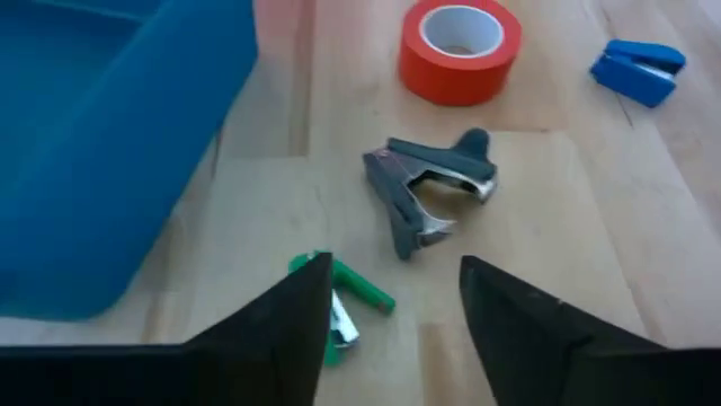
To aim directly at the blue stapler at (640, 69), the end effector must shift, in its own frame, up.
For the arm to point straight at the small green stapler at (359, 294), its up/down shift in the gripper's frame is 0.025 m down.
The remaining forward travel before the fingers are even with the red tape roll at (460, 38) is 0.124 m.
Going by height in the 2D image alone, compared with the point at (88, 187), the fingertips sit lower.
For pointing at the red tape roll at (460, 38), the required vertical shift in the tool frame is up.
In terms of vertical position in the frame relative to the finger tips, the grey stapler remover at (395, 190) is further up.
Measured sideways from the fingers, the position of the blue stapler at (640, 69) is 0.132 m to the right.
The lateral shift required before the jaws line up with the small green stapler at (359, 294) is 0.012 m to the left.
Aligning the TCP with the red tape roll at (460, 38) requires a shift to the right.
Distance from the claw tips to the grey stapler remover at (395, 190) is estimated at 0.045 m.
